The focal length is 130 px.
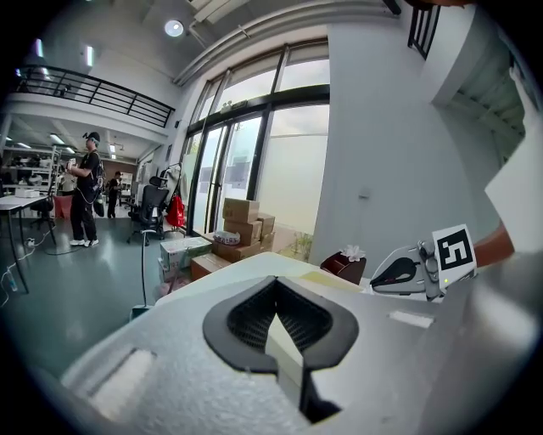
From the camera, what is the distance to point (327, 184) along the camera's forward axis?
41.23 inches

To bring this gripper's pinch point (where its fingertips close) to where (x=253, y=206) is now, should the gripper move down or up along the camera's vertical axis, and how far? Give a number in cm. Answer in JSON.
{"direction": "up", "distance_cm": 12.5}

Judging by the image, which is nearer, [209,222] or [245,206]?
[245,206]

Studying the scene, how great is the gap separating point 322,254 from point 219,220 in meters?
1.69

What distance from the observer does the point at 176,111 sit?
2.74 m

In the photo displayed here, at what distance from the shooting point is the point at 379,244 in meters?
0.86

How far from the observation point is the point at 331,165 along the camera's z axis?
3.375ft

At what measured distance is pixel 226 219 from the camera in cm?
97.6

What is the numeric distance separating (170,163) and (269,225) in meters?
3.14

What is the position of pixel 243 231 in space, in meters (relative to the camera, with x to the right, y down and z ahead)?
(-0.220, 0.127, 0.963)

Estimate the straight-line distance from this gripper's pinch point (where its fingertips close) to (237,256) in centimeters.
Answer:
80.3

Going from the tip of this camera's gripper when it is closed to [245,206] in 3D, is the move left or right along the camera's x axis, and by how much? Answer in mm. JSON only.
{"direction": "left", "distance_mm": 207}

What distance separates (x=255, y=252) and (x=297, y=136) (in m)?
1.48

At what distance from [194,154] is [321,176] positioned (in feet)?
9.10

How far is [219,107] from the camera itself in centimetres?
226.1

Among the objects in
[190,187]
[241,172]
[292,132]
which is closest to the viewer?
[292,132]

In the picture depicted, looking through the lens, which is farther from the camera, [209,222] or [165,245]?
[209,222]

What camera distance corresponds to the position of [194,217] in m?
2.46

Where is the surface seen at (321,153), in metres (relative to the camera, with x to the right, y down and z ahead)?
(0.575, -0.719, 1.360)

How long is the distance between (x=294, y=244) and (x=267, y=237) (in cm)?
41.7

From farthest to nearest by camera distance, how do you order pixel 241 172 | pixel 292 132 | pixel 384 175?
pixel 241 172 → pixel 292 132 → pixel 384 175

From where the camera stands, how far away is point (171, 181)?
2.02 metres

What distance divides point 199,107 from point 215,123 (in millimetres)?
1508

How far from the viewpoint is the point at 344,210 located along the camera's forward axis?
1.00 m

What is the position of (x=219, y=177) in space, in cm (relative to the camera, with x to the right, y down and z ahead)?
(-89.9, -62.4, 203.0)

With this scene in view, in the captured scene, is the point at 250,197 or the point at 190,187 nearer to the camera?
the point at 250,197

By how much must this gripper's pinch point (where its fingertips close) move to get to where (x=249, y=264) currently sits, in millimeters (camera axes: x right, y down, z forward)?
(-104, 157, 408)
